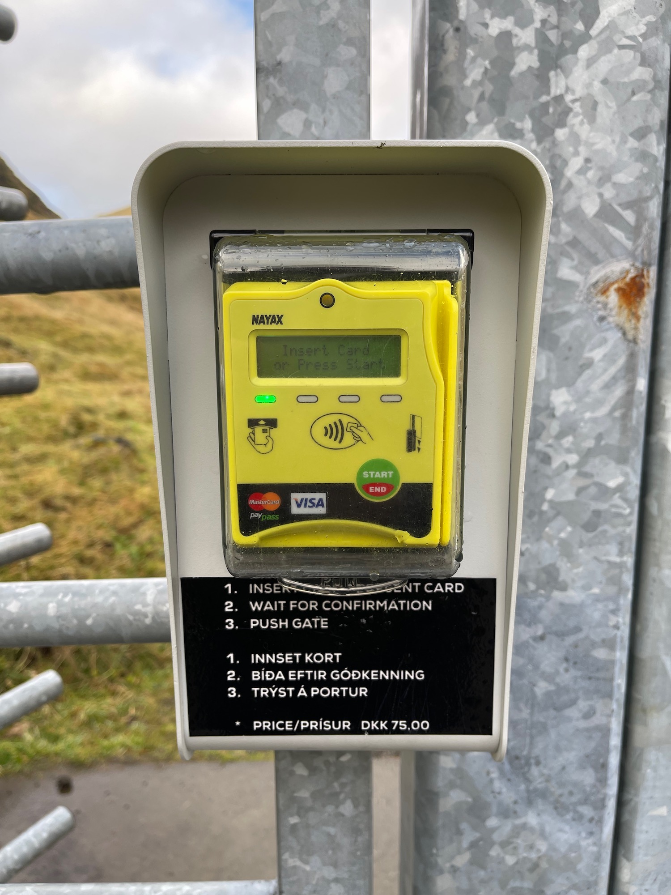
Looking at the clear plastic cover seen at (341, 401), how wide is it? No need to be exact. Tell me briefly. Around 0.10 m across.
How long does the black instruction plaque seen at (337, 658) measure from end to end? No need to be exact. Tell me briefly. 0.14 m or so.
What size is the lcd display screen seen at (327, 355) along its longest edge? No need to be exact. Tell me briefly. 0.06 m or so.
